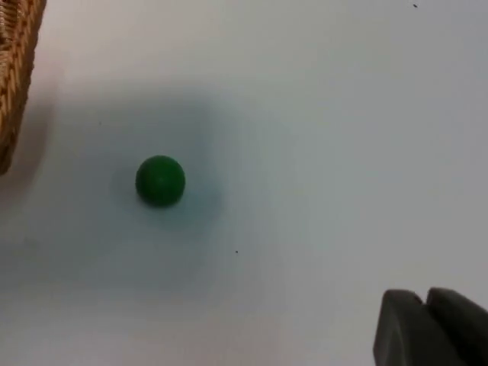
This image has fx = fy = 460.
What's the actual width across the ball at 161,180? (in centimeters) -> Around 4.3 cm, I'd say.
